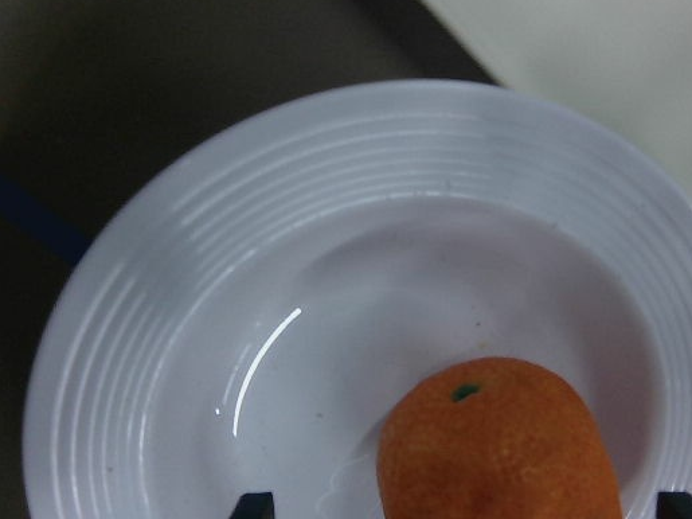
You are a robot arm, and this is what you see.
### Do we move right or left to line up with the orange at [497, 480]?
It's right for the orange at [497, 480].

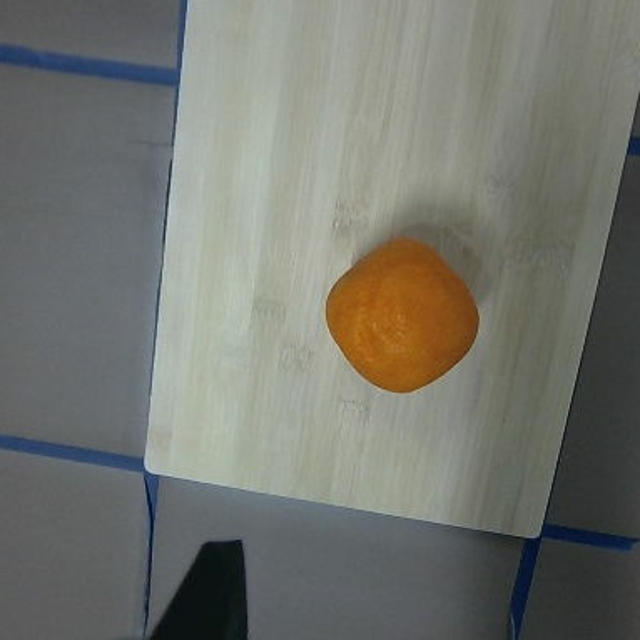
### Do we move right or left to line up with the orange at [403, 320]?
It's left for the orange at [403, 320].

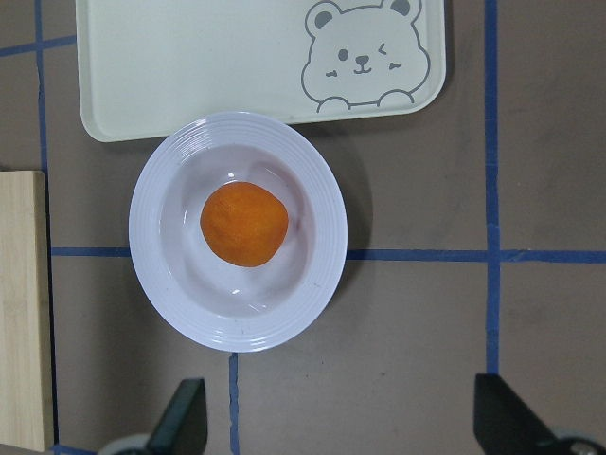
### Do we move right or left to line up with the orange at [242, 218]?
It's left for the orange at [242, 218].

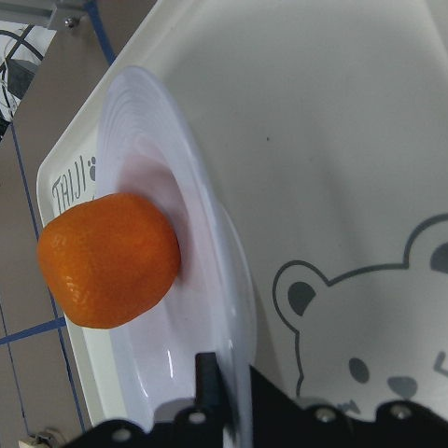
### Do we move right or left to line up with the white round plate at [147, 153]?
It's left for the white round plate at [147, 153].

